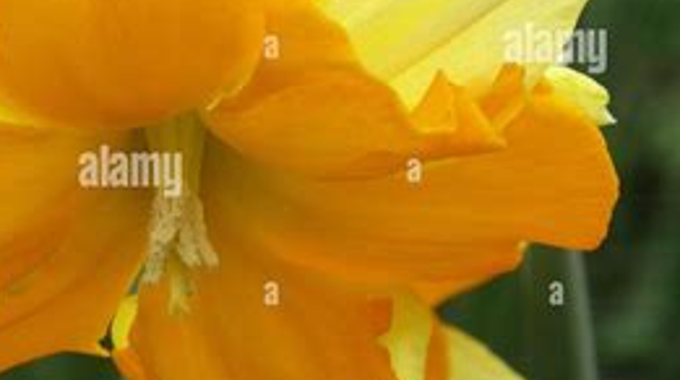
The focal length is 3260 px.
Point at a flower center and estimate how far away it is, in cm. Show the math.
Pixel: (178, 214)
Edges: (175, 311), (181, 115)
Span in pixels = sqrt((181 - 175)^2 + (311 - 115)^2) = 196 px
Physical span: about 1.9 cm
Depth = focal length * physical span / span in pixels = 3260 * 1.9 / 196 = 31.6 cm
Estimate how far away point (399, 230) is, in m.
0.323
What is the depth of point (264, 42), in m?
0.313
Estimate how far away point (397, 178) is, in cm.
32.5
